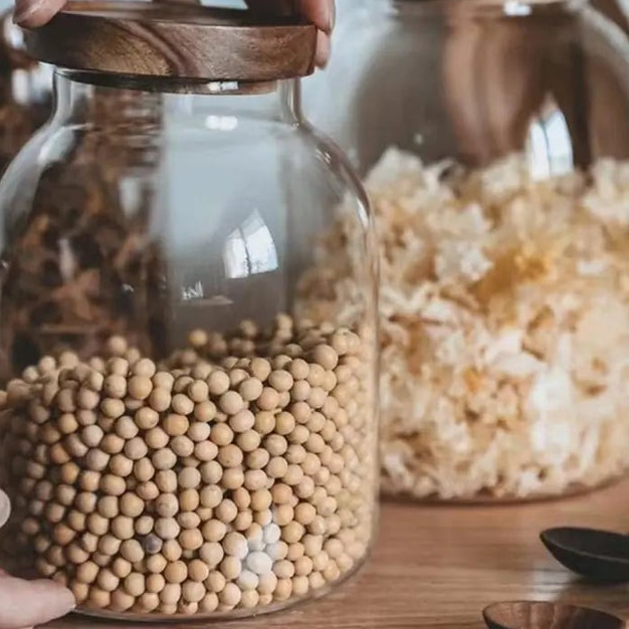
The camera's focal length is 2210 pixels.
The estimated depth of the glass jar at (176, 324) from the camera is 697 mm.
